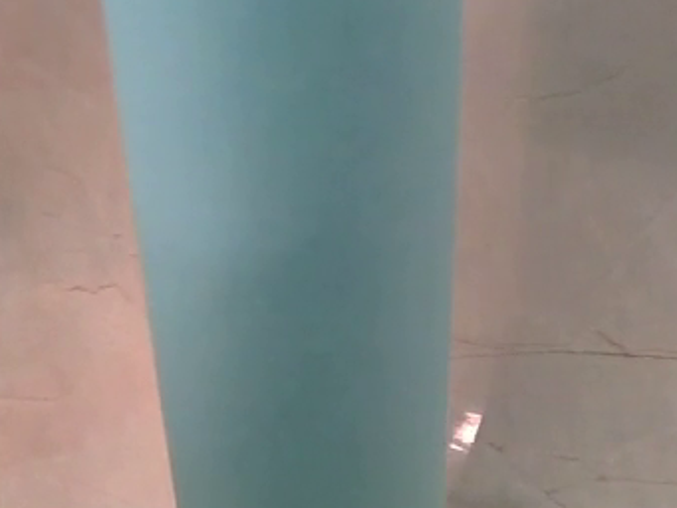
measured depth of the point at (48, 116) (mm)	263
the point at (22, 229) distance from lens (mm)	288
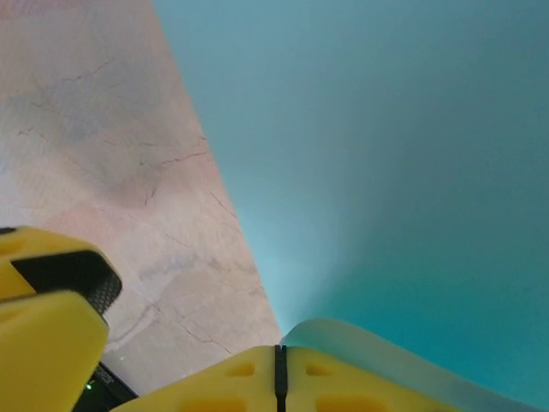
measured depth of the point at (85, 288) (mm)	116
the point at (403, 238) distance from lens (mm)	83
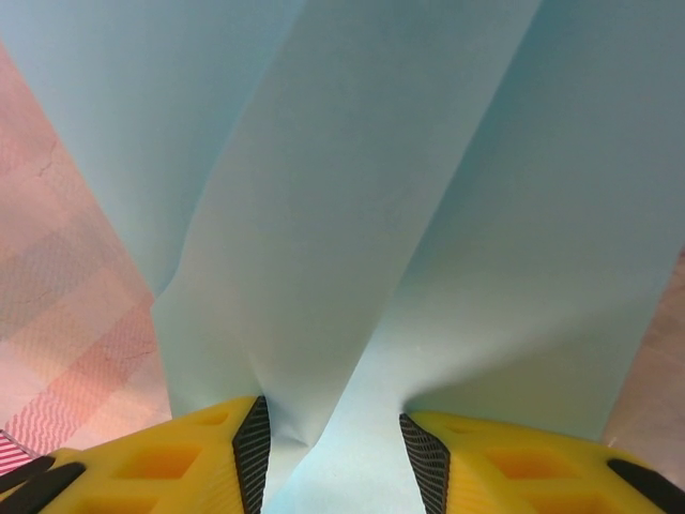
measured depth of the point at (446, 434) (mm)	71
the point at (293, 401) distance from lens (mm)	94
